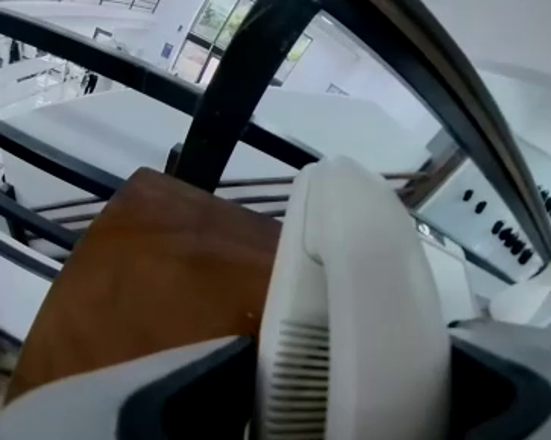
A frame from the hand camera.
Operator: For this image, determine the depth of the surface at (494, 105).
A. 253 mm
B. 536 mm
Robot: A.
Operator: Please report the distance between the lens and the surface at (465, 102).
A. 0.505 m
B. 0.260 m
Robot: B.
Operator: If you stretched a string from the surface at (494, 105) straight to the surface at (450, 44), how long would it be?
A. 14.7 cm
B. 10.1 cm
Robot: A.
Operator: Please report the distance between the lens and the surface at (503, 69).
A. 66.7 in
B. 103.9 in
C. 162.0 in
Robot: A.
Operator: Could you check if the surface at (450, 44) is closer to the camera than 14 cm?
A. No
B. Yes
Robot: A.
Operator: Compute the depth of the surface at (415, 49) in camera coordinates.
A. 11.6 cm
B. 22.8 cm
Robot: B.
